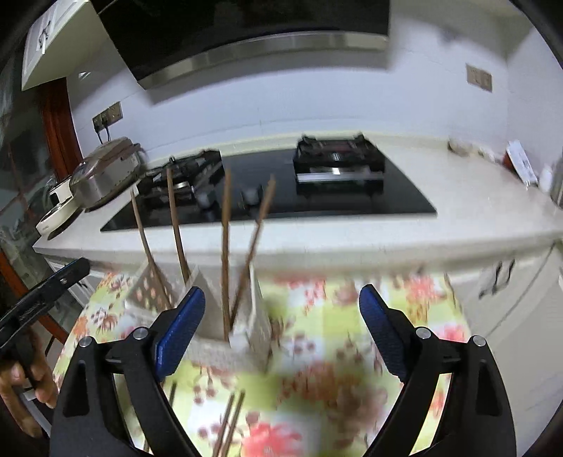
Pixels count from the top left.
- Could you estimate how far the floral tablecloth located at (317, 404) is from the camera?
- It's roughly 20.4 centimetres from the lens.
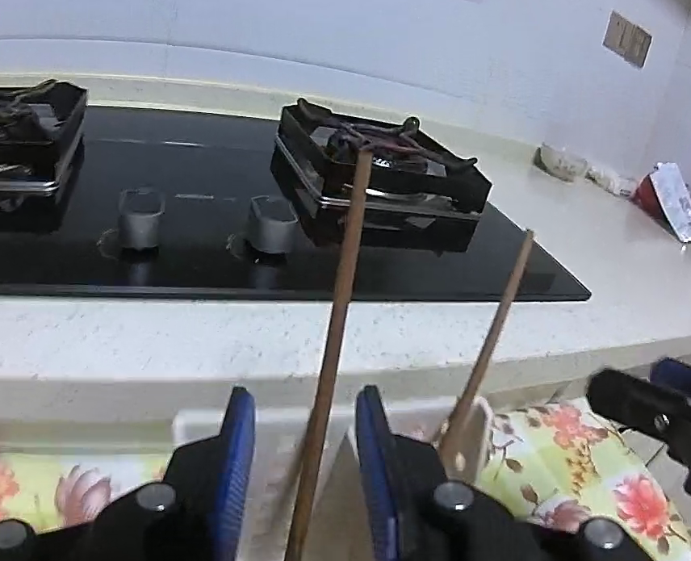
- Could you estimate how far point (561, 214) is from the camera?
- It's roughly 76.2 centimetres from the lens.
